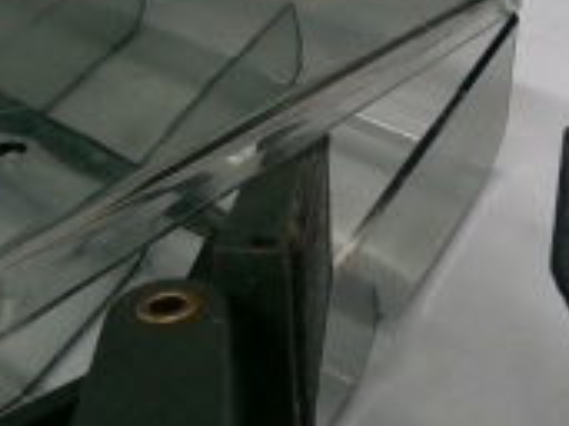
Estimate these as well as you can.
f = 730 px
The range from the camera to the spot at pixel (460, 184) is 16 cm.
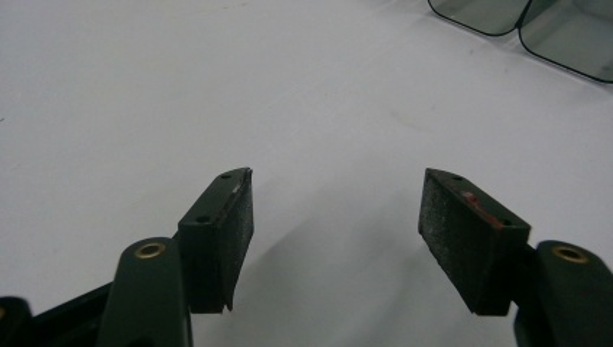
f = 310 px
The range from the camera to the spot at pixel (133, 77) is 18 cm.
